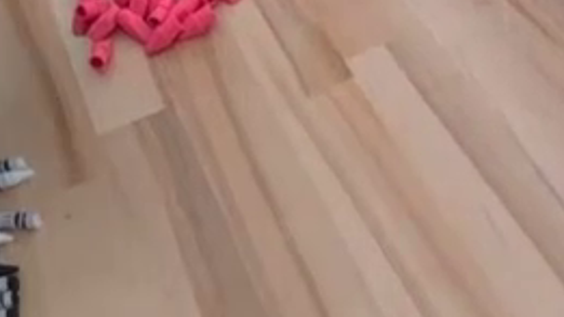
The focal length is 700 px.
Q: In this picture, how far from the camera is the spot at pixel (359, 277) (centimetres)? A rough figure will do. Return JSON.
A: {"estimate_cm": 32}
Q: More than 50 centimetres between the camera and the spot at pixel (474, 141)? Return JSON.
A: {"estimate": false}
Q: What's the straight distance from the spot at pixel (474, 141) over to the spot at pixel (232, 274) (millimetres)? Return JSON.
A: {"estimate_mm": 131}
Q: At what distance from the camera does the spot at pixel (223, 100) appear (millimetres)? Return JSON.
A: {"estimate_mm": 387}
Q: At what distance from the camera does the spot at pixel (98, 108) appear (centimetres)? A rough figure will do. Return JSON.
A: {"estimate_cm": 39}
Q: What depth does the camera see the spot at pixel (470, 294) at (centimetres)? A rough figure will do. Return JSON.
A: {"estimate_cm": 31}
